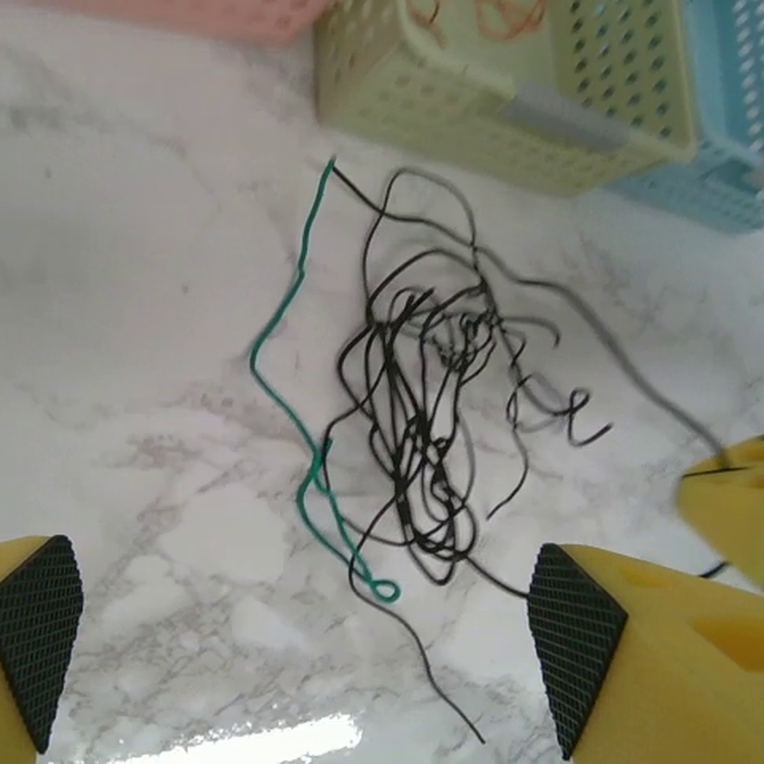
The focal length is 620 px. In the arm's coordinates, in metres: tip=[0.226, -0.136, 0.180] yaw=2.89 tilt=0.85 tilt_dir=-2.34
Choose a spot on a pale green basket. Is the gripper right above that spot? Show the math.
Pale green basket: at (573, 107)
Spot straight below the gripper: (91, 531)
Gap right in the picture ~ 0.188 m
Gap up in the picture ~ 0.199 m
Picture right, in the arm's axes = (cos(yaw), sin(yaw)) = (cos(2.89), sin(2.89)) = (-0.969, 0.249)
Picture up, in the arm's axes = (-sin(yaw), cos(yaw)) = (-0.249, -0.969)
Move = gap right * picture right + gap up * picture up = 0.188 * (-0.969, 0.249) + 0.199 * (-0.249, -0.969) = (-0.232, -0.146) m
New position = tip + move = (0.226, -0.136) + (-0.232, -0.146) = (-0.006, -0.282) m
Distance to move = sqrt((-0.232)**2 + (-0.146)**2) = 0.274 m
Lined up (within 0.02 m)? 0.274 >= 0.02, so no
